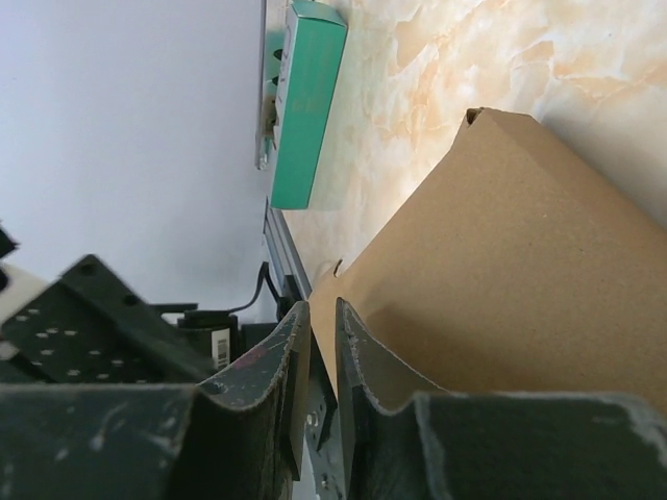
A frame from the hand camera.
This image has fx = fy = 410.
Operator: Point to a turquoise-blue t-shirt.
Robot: I can't spot any turquoise-blue t-shirt.
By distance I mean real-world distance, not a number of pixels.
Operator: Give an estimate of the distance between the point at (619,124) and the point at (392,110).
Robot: ~15 centimetres.
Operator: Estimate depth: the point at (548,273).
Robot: ~10 centimetres.
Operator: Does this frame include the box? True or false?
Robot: True.
